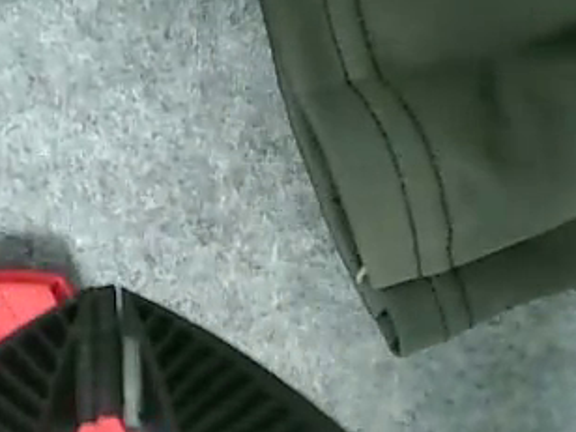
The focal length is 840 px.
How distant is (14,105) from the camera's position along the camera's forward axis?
0.181 meters

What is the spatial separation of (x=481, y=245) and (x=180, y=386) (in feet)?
0.406

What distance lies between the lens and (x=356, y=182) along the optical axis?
0.202 meters

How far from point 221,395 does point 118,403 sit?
20mm

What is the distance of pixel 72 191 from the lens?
19.3cm

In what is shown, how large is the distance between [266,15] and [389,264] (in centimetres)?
6.9

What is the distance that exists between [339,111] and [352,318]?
5.5cm

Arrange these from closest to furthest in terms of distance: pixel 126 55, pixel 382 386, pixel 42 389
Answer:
pixel 42 389 → pixel 126 55 → pixel 382 386

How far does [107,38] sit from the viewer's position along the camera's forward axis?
0.584ft

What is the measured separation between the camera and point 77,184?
0.631 feet

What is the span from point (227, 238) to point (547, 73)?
81 millimetres

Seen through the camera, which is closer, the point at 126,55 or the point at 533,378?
the point at 126,55

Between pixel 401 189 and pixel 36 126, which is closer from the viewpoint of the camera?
pixel 36 126

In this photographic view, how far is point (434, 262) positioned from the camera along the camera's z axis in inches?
8.44

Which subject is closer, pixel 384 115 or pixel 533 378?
pixel 384 115

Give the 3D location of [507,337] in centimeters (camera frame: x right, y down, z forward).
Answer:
(5.5, 3.1, 22.8)

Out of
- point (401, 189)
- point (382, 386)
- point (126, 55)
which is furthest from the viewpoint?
point (382, 386)

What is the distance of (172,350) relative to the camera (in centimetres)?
11.4

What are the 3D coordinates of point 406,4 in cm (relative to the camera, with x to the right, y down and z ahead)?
(2.6, -4.6, 18.6)

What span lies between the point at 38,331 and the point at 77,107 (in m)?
0.082

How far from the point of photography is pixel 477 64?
0.194 metres

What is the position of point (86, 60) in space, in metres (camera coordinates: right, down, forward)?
(-0.044, -0.034, 0.179)

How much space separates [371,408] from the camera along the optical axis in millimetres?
231
